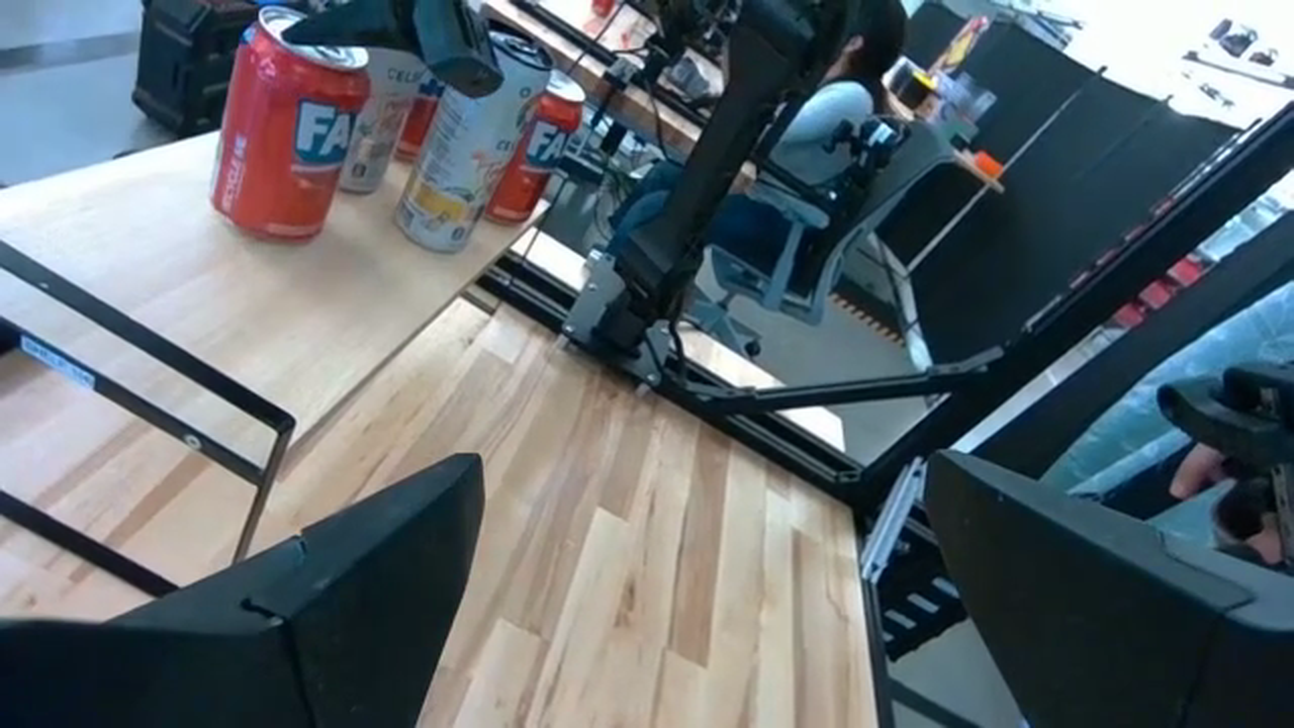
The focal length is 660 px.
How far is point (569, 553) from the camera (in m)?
0.549
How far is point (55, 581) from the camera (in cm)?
35.1
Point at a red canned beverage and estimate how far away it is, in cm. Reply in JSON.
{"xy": [298, 87], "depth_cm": 34.9}
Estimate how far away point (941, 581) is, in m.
0.858
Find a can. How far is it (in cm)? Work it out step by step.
Pixel: (478, 124)
Edges: (436, 121), (507, 158)
Size in the image = sqrt((507 - 436)^2 + (158 - 121)^2) = 80 px
Actual size: about 5.1 cm
Distance from the camera = focal length * actual size / size in the image = 660 * 5.1 / 80 = 42.1 cm
